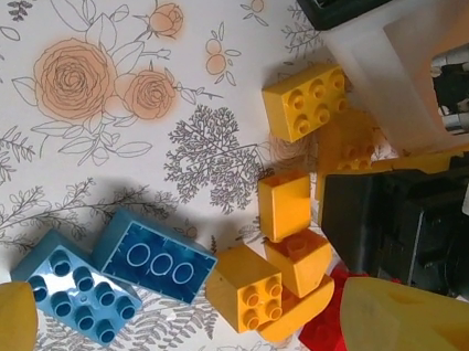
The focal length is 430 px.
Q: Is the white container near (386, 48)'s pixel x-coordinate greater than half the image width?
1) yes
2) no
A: 1) yes
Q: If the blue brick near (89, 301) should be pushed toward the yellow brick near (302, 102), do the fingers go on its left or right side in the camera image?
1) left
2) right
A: 1) left
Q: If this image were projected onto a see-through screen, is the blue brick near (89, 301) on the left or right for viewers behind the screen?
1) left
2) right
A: 2) right
